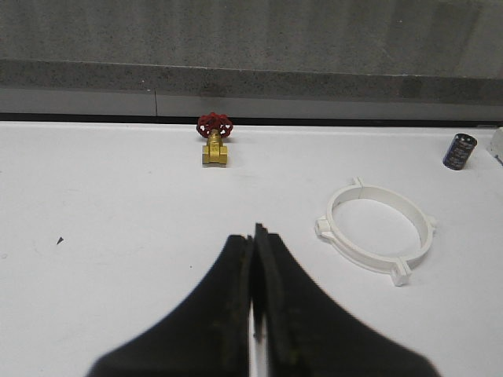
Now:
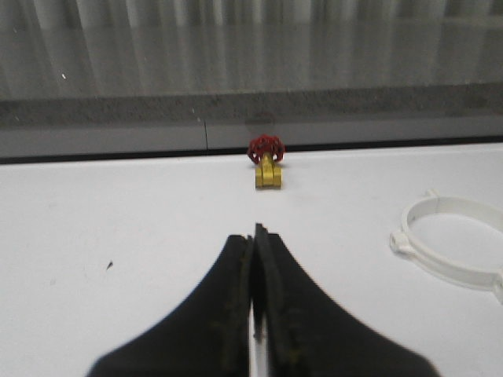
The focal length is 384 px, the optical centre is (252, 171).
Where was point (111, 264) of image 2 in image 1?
[61, 239]
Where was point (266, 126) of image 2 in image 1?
[216, 100]
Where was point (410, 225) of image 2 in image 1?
[334, 210]
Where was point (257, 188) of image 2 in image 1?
[203, 164]
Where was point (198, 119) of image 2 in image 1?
[148, 89]
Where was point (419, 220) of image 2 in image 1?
[343, 205]
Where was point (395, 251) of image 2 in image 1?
[318, 235]
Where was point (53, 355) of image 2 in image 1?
[8, 328]
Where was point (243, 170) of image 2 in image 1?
[190, 143]
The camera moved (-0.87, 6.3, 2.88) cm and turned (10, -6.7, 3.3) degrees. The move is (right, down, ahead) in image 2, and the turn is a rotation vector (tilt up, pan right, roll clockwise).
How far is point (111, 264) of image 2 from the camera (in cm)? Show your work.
Same point in image 1: (61, 239)
Lens distortion: small
Without the rotation = (61, 239) rotated by (-10, 6.7, -3.3) degrees = (113, 316)
Disparity in y = 316 − 264 = 52 px
Pixels from centre = 316 − 171 = 145 px
Depth = (focal length × move down − pixels from centre × move ahead) / disparity = (384 × 6.3 − 145 × 2.88) / 52 = (2419.2 − 417.6) / 52 = 2001.6 / 52 = 38.5 cm
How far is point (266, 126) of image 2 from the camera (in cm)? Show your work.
Same point in image 1: (216, 100)
Lens distortion: small
Without the rotation = (216, 100) rotated by (-10, 6.7, -3.3) degrees = (259, 169)
Disparity in y = 169 − 126 = 43 px
Pixels from centre = 169 − 171 = -2 px
Depth = (focal length × move down − pixels from centre × move ahead) / disparity = (384 × 6.3 − (-2) × 2.88) / 43 = (2419.2 − (-5.76)) / 43 = 2424.96 / 43 = 56.4 cm
